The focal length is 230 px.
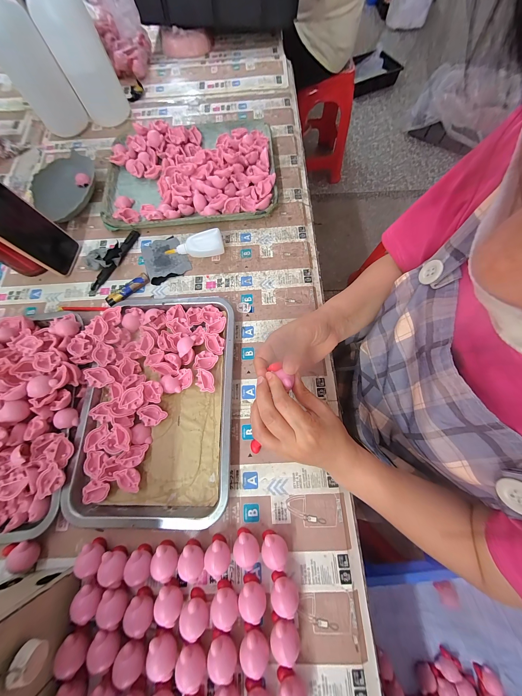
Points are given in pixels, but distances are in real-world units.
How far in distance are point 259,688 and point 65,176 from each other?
83.8 cm

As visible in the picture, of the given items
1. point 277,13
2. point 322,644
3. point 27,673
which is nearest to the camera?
point 27,673

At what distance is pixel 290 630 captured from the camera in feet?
0.765

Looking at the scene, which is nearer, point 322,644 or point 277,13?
point 322,644

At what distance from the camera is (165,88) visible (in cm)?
56.4

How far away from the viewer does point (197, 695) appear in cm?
22.8

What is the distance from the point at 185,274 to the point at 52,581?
0.427 metres

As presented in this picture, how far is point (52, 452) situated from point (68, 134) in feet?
2.334

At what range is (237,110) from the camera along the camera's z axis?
1.760ft

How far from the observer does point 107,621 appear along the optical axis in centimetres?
24.0

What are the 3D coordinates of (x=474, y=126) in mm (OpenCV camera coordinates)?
(1186, -1233, 1273)

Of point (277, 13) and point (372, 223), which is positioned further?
point (372, 223)

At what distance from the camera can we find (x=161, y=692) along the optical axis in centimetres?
22.8

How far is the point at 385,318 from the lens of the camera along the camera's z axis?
28.9 cm

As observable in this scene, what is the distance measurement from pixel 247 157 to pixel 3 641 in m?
0.688

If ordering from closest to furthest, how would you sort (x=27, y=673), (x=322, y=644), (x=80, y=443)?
(x=27, y=673)
(x=322, y=644)
(x=80, y=443)

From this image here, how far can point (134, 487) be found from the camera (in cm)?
29.2

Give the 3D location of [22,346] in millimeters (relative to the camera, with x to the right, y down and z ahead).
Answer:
(-337, -2, 323)

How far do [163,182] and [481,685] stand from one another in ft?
3.618

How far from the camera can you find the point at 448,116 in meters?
1.307

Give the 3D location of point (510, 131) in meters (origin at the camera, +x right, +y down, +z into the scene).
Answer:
(0.193, -0.168, 0.177)

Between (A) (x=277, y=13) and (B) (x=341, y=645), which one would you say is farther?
(A) (x=277, y=13)

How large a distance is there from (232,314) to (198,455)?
8.23 inches
